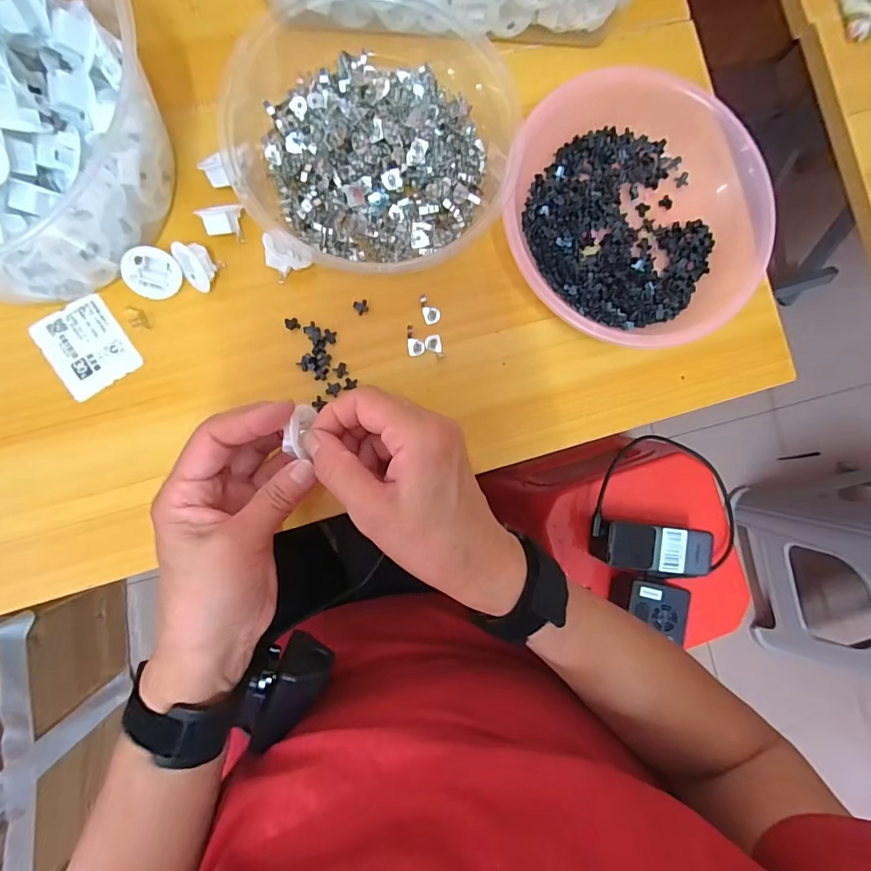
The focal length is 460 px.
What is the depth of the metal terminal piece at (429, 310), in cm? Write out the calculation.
Opposite edges: (425, 296), (432, 325)
Physical span ≈ 2.2 cm
Span in the image = sqrt((432 - 425)^2 + (325 - 296)^2) = 30 px
Depth = focal length * physical span / span in the image = 460 * 2.2 / 30 = 33.7 cm
